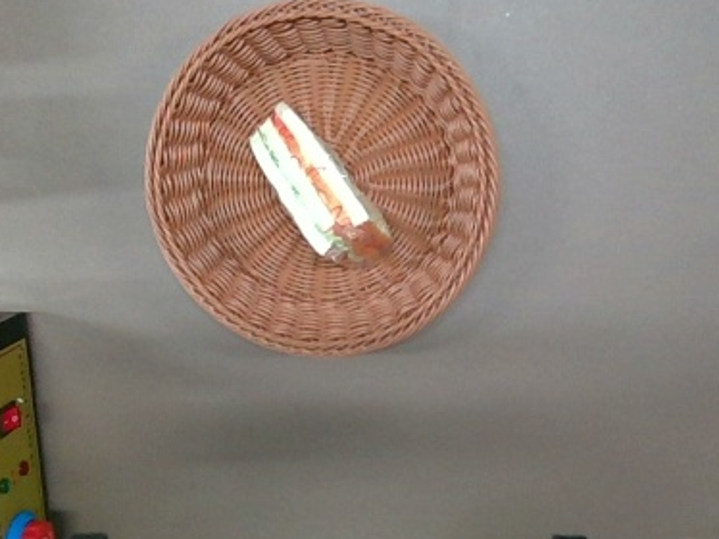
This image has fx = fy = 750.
Of the point at (74, 226) and the sandwich located at (320, 183), the lower depth value goes to the sandwich located at (320, 183).
The point at (506, 368) appears at a camera distance of 696 mm.
The segment joining the point at (493, 335) and the sandwich located at (320, 183) has a length of 232 mm.
